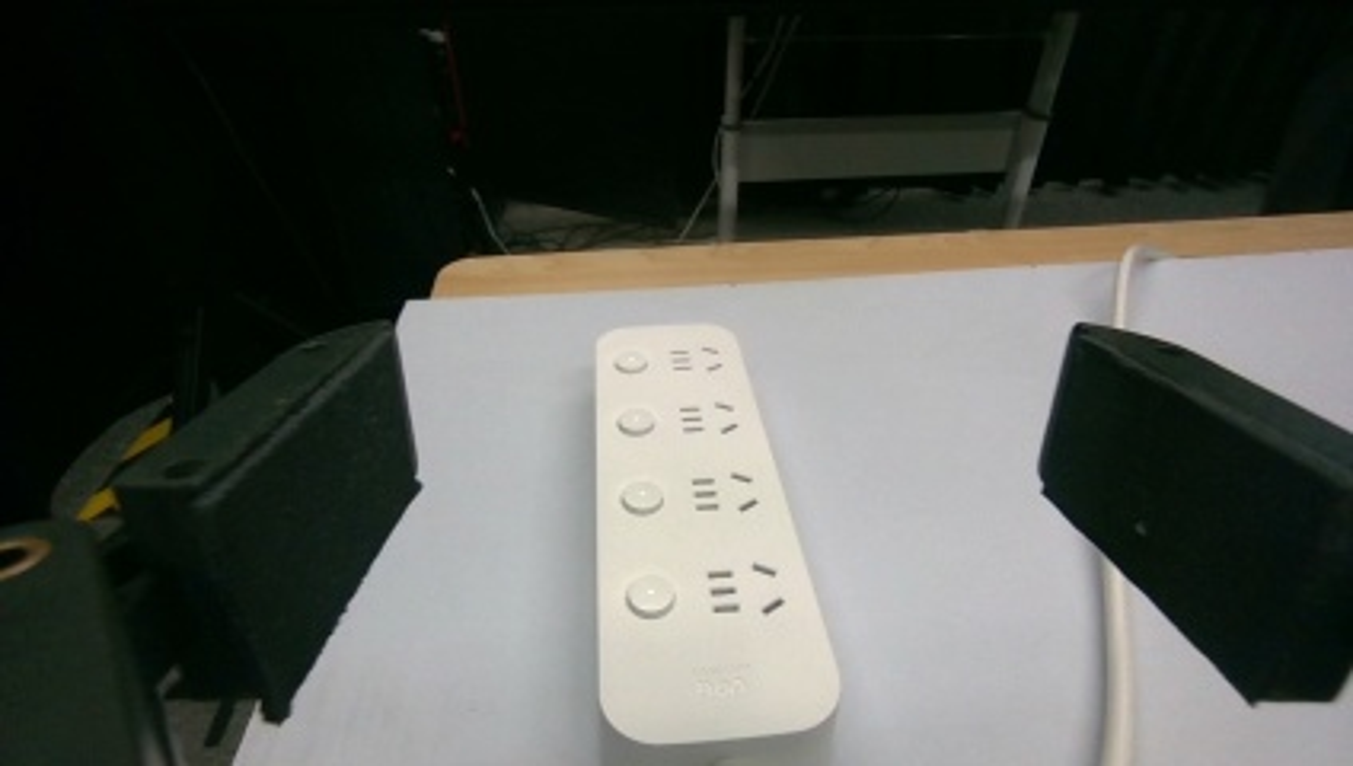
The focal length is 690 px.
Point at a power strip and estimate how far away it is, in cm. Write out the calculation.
Position in the image: (697, 544)
Edges: (598, 534), (796, 534)
Apparent size = 796 - 598 = 198 px
Physical size ~ 6.6 cm
Distance from the camera = focal length * physical size / apparent size = 690 * 6.6 / 198 = 23.0 cm
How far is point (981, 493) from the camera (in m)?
0.288
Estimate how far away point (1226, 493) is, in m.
0.069
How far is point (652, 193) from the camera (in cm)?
188.3
